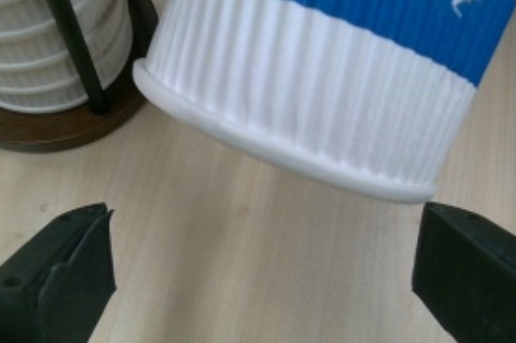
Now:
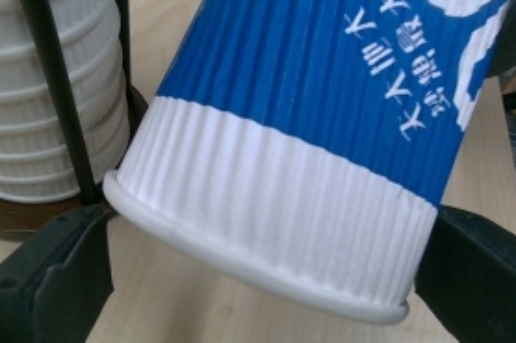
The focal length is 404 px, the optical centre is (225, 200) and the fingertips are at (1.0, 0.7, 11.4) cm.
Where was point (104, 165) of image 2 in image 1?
[111, 69]
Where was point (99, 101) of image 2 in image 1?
out of view
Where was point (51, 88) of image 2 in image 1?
out of view
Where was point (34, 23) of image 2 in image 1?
out of view
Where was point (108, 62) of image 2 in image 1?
out of view
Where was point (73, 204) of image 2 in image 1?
[83, 113]
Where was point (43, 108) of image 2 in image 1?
[38, 10]
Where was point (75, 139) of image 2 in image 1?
[76, 43]
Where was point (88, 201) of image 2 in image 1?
[97, 109]
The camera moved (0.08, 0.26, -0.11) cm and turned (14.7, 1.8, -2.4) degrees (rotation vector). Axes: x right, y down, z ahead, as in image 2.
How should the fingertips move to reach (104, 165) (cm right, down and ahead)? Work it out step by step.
In image 1: (111, 69)
Lens distortion: small
Corrected for the turn = (111, 69) rotated by (-14.7, -1.8, 2.4) degrees = (106, 172)
Disparity in y = 172 - 165 = 7 px, too small to triangulate
Estimated depth ≈ 17.8 cm
Right of the camera = (x - centre x) × depth / focal length = (104 - 225) × 17.8 / 404 = -5.3 cm
Down from the camera = (y - centre y) × depth / focal length = (165 - 200) × 17.8 / 404 = -1.5 cm
From the fingertips = (right, down, depth) - fingertips = (-5.3, -1.5, 17.8) - (1.0, 0.7, 11.4) = (-6.3, -2.2, 6.4) cm
Between the fingers? no
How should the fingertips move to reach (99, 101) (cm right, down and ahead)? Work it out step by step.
In image 1: out of view, so can't triangulate
Estimated depth ≈ 15.0 cm
Right of the camera = (x - centre x) × depth / focal length = (99 - 225) × 15.0 / 404 = -4.7 cm
Down from the camera = (y - centre y) × depth / focal length = (101 - 200) × 15.0 / 404 = -3.7 cm
From the fingertips = (right, down, depth) - fingertips = (-4.7, -3.7, 15.0) - (1.0, 0.7, 11.4) = (-5.7, -4.4, 3.6) cm
Between the fingers? no
